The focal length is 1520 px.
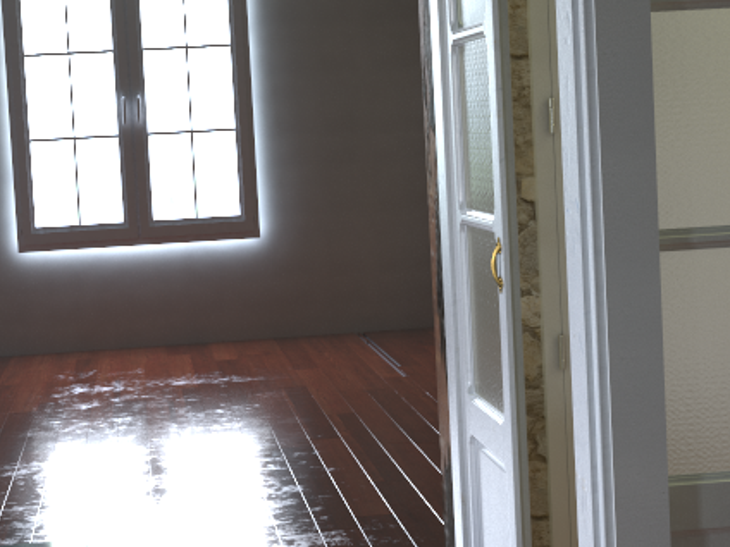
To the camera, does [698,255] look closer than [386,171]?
Yes

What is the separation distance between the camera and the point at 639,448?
2706 millimetres

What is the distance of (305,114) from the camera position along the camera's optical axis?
1008 centimetres

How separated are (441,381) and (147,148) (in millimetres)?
5992

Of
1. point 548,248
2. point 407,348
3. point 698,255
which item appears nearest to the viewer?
point 698,255

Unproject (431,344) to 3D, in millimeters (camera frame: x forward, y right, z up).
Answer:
(9543, 407, -442)

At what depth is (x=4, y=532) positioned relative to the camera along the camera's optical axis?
5464 millimetres

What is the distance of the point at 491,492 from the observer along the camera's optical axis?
3.63 metres

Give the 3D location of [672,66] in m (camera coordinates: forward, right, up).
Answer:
(2.77, 0.55, 0.37)

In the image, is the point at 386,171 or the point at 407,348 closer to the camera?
the point at 407,348

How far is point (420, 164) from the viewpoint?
1023cm

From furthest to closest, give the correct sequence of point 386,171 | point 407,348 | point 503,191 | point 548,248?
point 386,171 > point 407,348 > point 548,248 > point 503,191

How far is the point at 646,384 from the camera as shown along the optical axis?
2696 mm

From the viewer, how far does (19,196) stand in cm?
973

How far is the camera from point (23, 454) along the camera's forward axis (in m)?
6.78

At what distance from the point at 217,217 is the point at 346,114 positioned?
1105 millimetres

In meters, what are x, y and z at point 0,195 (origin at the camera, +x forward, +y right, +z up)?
(9.82, -2.38, 0.51)

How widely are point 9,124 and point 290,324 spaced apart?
227 centimetres

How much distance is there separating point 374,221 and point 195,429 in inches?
131

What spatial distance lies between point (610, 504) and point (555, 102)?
4.79 ft

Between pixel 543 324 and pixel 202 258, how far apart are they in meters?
6.29

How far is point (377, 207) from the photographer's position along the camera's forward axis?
10.2 m
